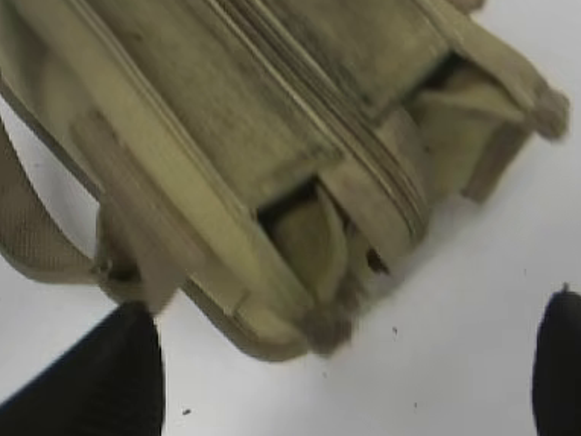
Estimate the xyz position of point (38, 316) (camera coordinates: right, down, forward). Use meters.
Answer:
(-0.111, 0.044, 0.346)

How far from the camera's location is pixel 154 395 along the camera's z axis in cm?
11.8

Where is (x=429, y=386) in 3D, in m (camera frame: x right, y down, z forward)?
(0.064, 0.078, 0.343)

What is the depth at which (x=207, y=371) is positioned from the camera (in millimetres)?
342

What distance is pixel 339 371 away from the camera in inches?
13.51

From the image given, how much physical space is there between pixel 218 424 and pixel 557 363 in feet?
0.822

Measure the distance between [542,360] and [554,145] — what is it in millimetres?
278

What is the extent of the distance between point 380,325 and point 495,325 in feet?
0.180

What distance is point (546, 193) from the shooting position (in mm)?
364

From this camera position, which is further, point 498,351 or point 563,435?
point 498,351

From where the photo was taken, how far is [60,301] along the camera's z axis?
1.139 ft

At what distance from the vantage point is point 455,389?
343 millimetres

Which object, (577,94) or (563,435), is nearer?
(563,435)

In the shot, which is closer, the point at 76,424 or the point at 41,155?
the point at 76,424

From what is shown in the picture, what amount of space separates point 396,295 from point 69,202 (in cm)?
15.9

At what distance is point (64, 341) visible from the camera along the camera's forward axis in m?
0.344

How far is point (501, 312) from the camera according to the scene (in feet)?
1.151

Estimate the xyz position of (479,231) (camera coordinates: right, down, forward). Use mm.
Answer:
(93, 7, 359)

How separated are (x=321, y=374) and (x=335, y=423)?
0.88 inches

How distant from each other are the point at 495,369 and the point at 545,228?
74mm

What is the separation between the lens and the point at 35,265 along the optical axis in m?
0.291
